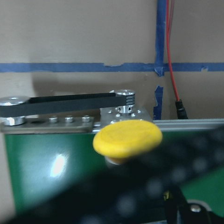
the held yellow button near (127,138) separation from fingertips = 4cm
